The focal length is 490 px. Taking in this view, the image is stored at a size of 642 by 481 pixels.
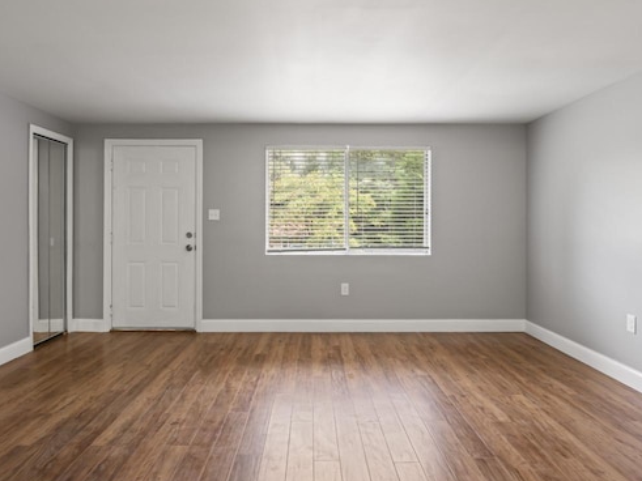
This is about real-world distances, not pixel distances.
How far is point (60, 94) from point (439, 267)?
169 inches

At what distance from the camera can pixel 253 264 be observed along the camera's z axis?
567 centimetres

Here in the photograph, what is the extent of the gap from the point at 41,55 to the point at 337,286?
12.1ft

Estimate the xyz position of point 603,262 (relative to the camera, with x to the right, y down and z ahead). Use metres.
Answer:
(2.44, 0.18, 4.29)

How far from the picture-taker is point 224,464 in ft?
8.29

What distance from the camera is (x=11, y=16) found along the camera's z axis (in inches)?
106

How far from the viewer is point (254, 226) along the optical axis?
18.6ft

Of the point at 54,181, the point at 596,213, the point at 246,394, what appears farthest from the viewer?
the point at 54,181

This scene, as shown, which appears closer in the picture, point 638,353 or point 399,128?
point 638,353

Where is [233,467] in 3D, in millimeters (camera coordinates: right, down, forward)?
(-447, 1152, 2500)

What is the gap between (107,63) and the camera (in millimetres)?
3492

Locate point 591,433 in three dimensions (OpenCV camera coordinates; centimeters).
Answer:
(161, 115, 298)

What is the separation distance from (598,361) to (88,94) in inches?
199

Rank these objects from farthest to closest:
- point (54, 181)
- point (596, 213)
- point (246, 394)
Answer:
point (54, 181)
point (596, 213)
point (246, 394)

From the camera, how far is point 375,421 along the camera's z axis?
3112 millimetres

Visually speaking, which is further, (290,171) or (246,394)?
(290,171)

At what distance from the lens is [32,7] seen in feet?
8.47

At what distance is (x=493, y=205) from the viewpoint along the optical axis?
18.9 feet

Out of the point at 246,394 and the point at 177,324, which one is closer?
the point at 246,394

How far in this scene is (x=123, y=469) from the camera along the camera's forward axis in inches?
96.8

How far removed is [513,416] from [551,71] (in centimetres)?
252

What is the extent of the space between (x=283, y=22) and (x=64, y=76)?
6.77 feet

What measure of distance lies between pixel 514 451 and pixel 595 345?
2159 millimetres
